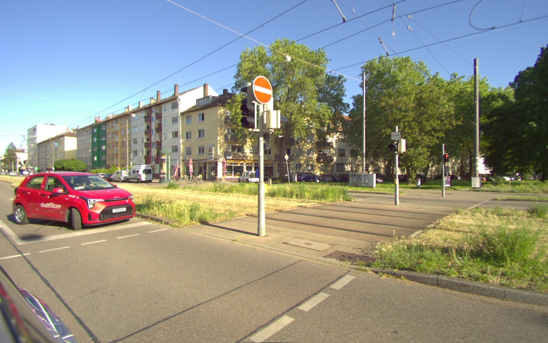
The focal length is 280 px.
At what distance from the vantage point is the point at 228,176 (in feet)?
167

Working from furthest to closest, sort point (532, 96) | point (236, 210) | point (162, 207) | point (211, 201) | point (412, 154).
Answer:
1. point (532, 96)
2. point (412, 154)
3. point (211, 201)
4. point (236, 210)
5. point (162, 207)

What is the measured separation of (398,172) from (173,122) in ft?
176

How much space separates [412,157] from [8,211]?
97.2 feet

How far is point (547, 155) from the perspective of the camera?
30.1 metres

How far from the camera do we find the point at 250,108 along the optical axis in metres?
6.24

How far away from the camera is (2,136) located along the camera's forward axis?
4124 cm

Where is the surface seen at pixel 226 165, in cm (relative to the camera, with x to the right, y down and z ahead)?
(-729, -74, 4801)

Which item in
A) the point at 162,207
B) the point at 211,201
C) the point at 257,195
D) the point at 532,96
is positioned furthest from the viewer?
the point at 532,96

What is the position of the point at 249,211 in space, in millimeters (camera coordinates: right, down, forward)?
(-704, 1387, 9849)

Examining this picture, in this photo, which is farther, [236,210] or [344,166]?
[344,166]

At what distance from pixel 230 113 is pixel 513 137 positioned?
37645mm

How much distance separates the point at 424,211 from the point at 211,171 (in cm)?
4210

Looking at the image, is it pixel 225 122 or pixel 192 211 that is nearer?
pixel 192 211

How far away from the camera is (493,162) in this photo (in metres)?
38.5

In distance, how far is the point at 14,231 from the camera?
23.6 feet

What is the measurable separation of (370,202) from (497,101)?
4468cm

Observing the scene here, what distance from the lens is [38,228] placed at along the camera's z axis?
24.8ft

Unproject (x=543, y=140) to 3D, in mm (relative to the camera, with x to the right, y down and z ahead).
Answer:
(29753, -3188, 30902)

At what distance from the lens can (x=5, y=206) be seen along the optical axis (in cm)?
1331

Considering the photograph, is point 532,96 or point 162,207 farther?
point 532,96

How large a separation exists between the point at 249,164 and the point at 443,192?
107 feet

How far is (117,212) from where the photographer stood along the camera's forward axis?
7.66m
